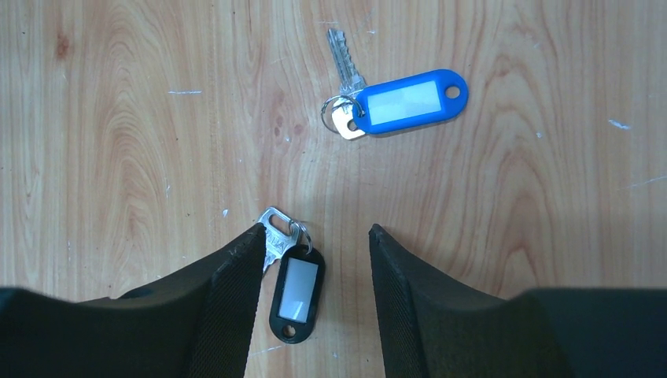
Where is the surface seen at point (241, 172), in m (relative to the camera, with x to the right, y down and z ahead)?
(-0.046, -0.007, 0.175)

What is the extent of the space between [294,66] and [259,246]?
0.09 metres

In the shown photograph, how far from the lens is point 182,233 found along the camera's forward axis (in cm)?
18.6

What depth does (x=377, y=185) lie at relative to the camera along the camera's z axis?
6.01 inches

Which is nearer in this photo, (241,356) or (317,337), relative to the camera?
(241,356)

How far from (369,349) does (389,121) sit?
4.03 inches

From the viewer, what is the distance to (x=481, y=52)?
13.9cm

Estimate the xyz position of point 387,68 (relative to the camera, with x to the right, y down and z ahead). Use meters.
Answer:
(0.026, -0.053, 0.151)

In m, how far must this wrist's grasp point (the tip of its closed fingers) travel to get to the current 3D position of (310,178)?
0.03

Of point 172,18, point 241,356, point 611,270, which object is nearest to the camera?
point 241,356

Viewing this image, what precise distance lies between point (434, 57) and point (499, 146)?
0.153 ft

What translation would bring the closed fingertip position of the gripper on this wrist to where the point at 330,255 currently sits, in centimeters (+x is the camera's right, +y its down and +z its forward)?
(0.6, 1.3, 1.0)

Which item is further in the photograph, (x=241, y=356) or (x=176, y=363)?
(x=241, y=356)

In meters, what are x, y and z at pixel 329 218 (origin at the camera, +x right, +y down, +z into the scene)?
(0.000, 0.015, 0.160)

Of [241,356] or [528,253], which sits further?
[528,253]

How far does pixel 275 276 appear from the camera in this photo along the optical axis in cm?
16.9

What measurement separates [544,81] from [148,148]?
200 mm

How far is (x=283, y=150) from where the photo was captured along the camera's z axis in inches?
6.58

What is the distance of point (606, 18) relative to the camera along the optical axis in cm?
12.6

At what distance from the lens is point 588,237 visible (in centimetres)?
12.7

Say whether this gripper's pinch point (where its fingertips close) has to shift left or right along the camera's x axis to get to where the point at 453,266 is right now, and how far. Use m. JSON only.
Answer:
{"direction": "right", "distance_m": 0.058}

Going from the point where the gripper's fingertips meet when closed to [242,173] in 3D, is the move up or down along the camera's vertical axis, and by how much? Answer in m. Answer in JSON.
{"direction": "up", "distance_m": 0.026}

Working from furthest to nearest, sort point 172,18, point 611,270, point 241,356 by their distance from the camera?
point 172,18 > point 611,270 > point 241,356

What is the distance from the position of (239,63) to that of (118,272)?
143mm

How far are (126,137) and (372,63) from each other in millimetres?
150

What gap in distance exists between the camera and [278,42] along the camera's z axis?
168 millimetres

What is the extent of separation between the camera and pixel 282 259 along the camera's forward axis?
0.16 m
